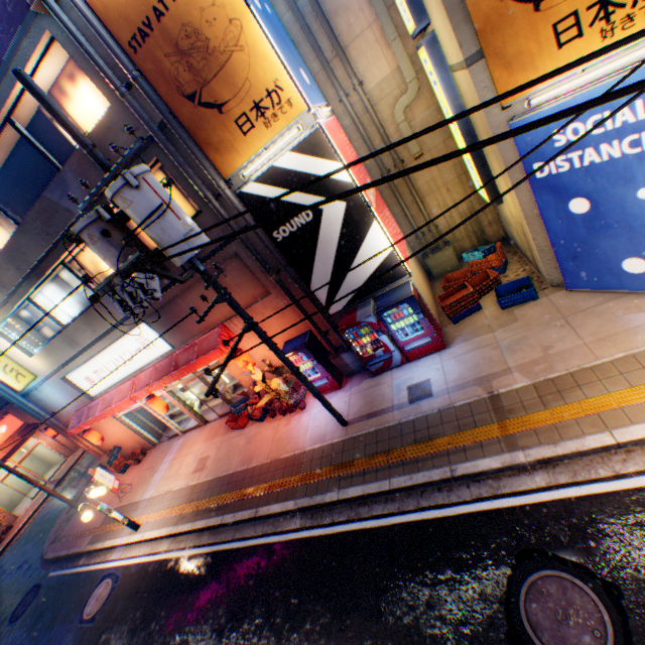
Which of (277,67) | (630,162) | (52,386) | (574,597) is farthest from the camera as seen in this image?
(52,386)

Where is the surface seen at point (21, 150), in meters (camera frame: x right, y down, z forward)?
(-9.04, -5.16, 9.69)

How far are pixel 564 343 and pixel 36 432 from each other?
105 feet

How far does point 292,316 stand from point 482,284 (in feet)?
19.4

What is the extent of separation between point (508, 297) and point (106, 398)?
15918mm

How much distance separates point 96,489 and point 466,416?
12462 millimetres

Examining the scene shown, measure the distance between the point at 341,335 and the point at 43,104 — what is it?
822cm

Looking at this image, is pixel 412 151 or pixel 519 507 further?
pixel 412 151

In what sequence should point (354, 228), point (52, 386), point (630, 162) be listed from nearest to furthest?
1. point (630, 162)
2. point (354, 228)
3. point (52, 386)

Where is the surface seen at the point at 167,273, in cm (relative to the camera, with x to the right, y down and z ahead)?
(-297, -94, 619)

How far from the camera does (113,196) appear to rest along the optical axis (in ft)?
17.5

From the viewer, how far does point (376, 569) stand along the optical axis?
20.4ft

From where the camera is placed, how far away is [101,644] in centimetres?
899

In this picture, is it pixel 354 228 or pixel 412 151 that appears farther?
pixel 412 151

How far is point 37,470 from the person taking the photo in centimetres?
2514

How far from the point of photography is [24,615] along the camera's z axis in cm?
1245

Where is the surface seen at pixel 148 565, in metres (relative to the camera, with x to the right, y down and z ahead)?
(-5.53, 7.75, 10.27)

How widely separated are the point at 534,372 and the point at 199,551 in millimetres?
10230

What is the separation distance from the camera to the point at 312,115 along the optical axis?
7.09m

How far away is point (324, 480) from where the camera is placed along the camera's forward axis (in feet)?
27.3

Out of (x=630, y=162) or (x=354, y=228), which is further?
(x=354, y=228)

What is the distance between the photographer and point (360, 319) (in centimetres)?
906

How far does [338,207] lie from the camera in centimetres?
805
